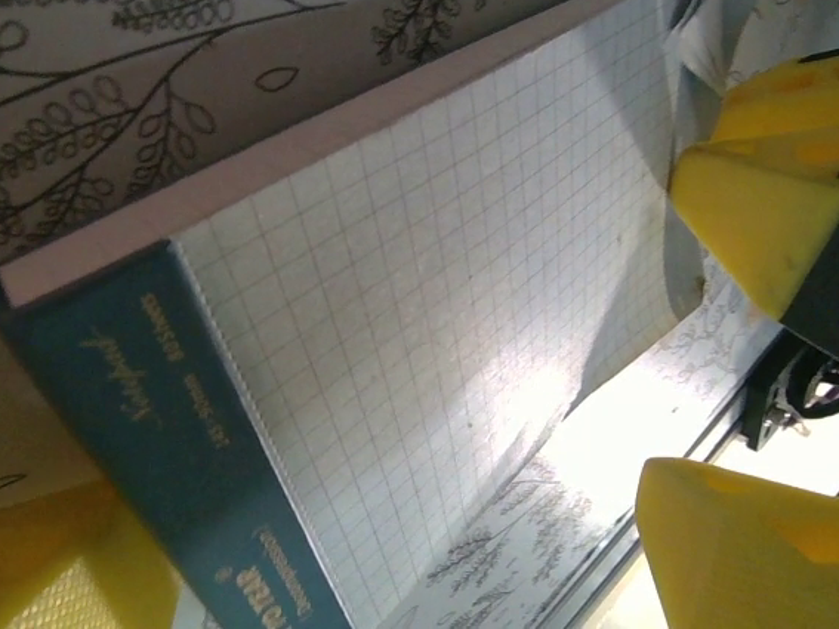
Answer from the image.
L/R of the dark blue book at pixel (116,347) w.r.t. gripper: Left
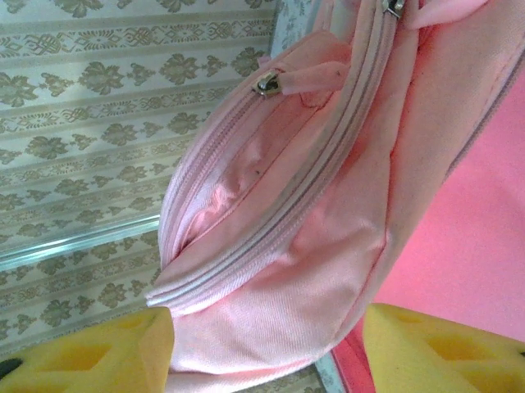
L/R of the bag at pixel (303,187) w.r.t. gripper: Right
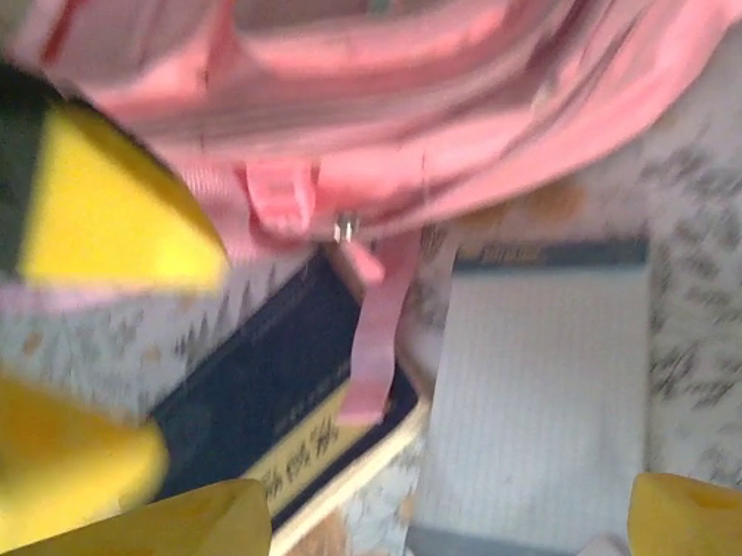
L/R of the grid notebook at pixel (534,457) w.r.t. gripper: Right
